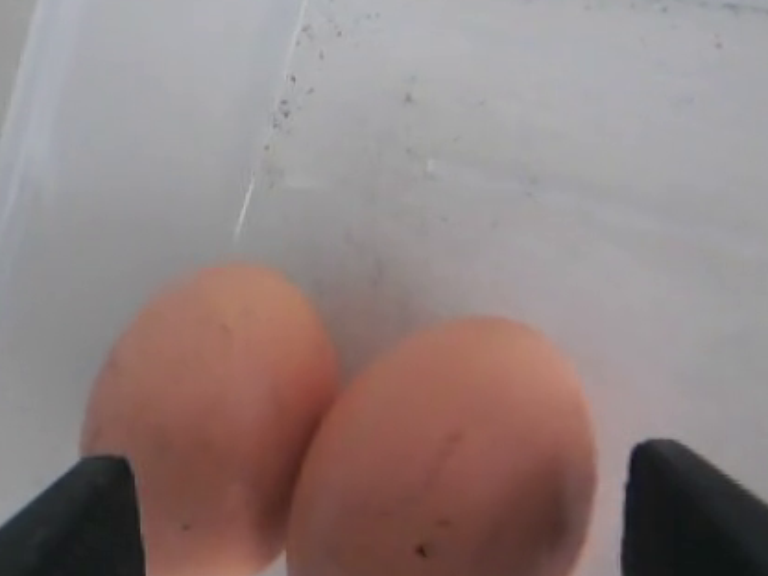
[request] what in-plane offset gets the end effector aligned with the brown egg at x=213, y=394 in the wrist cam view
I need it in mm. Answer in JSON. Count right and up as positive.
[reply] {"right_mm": -25, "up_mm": 6}
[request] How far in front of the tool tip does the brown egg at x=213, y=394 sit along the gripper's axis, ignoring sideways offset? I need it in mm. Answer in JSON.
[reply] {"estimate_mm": 23}
